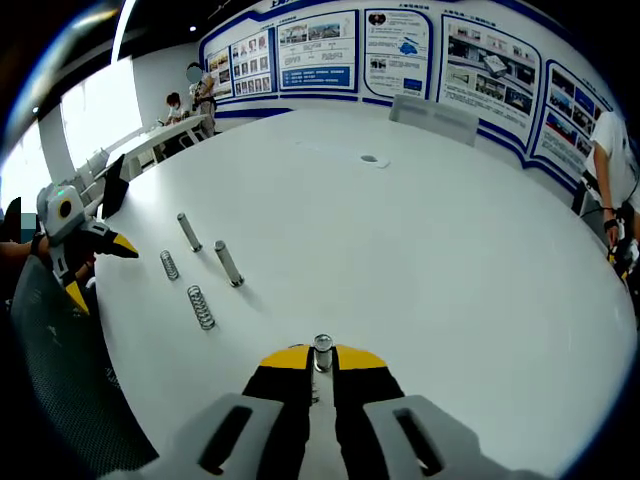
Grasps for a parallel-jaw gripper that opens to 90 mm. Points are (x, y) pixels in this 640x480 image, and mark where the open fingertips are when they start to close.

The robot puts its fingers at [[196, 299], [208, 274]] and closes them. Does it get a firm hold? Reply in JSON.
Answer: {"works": false, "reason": "misses"}

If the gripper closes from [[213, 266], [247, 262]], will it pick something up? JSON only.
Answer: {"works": true}

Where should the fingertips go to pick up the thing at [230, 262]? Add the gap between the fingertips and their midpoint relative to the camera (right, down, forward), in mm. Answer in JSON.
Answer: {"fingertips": [[215, 273], [243, 258]], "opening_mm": 33, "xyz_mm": [-94, 19, 196]}

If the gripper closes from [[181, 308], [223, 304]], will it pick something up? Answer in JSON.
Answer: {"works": false, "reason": "blocked"}

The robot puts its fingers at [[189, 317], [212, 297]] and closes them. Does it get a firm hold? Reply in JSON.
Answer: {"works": true}

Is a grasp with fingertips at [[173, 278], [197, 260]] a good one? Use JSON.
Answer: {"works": false, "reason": "slips"}

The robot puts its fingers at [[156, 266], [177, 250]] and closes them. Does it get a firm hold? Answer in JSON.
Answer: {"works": true}

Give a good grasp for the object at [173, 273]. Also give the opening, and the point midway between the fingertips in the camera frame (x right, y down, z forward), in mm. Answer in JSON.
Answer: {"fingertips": [[159, 274], [181, 259]], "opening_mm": 38, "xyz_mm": [-202, 26, 225]}

